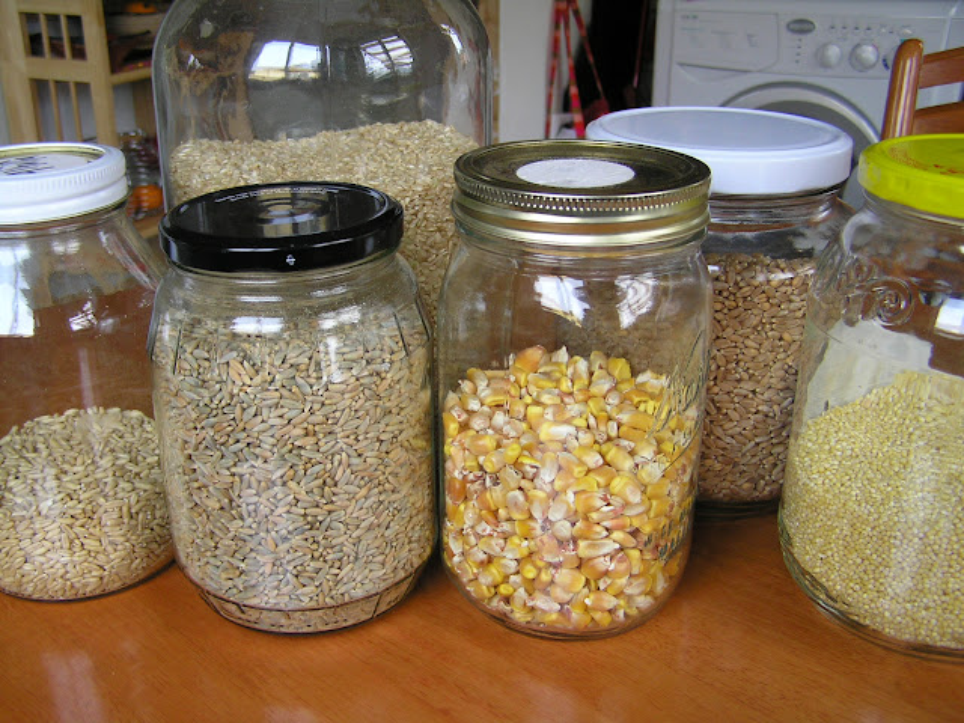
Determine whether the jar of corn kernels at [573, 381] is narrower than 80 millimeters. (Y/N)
N
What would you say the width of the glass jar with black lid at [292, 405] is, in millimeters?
97
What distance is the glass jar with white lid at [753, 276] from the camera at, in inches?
21
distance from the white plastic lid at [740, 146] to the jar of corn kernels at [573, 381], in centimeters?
13
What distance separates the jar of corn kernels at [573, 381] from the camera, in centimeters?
49
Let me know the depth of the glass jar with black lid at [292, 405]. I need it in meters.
0.47
